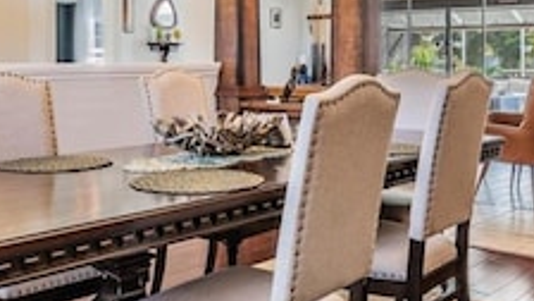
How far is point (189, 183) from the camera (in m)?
2.131
